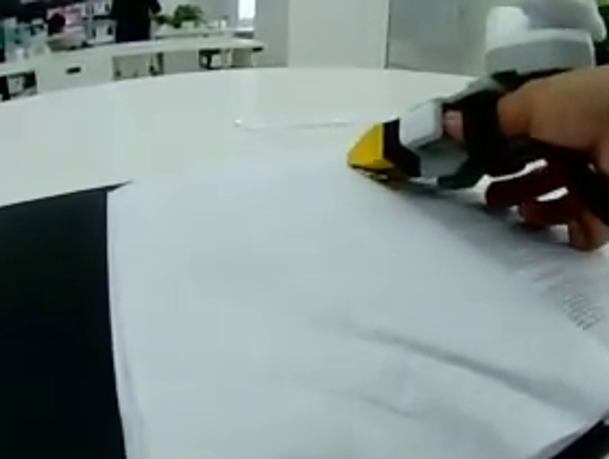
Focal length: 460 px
> Say the depth of the spot at pixel column 243, row 298.
A) 10 cm B) 2 cm C) 5 cm D) 20 cm
D)
> When you look at this photo, can you tell me which of the two, the spot at pixel column 66, row 446 or the spot at pixel column 51, row 302, is positioned farther away from the camera that took it?
A) the spot at pixel column 51, row 302 B) the spot at pixel column 66, row 446
A)
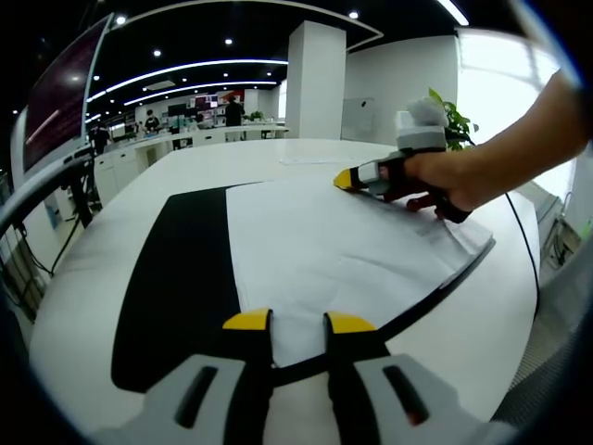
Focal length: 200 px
> Say the depth of the spot at pixel column 305, row 267.
A) 47 cm B) 16 cm C) 27 cm
B)
> When you look at this photo, can you tell me which of the two, the spot at pixel column 390, row 76 or the spot at pixel column 445, row 308, is positioned farther away from the camera that took it?
A) the spot at pixel column 390, row 76 B) the spot at pixel column 445, row 308
A)
